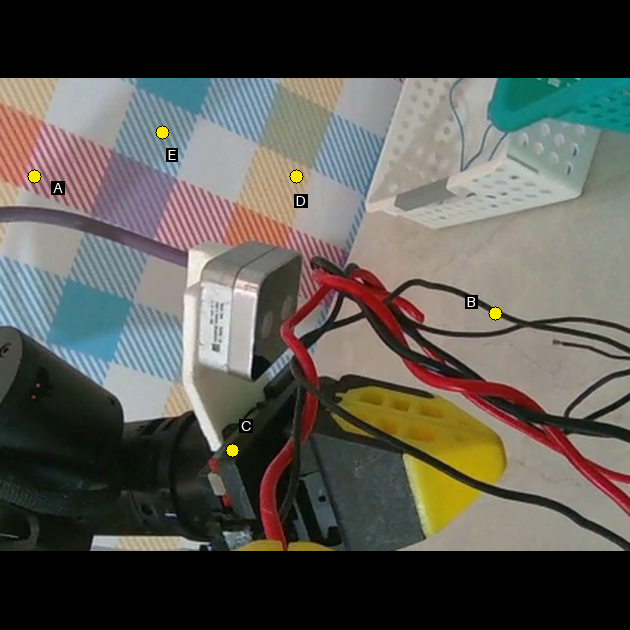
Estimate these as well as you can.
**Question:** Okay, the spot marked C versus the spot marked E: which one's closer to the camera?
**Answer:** spot marked C

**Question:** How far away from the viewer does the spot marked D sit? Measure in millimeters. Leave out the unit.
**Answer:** 844

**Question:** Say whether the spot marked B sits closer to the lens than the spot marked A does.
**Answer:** Yes

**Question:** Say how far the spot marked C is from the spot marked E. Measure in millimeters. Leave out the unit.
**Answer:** 660

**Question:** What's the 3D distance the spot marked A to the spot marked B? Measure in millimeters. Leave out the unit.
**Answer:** 572

